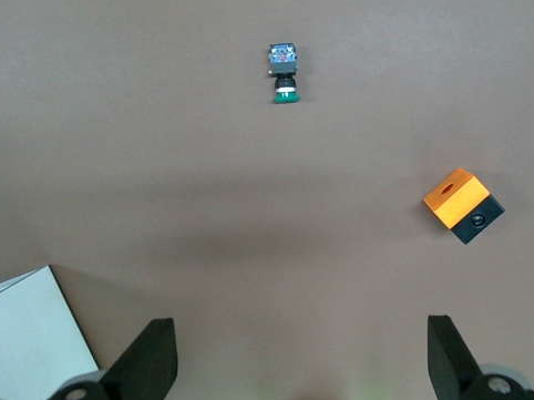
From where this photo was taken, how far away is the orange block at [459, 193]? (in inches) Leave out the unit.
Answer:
22.2
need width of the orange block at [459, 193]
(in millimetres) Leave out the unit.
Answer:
69
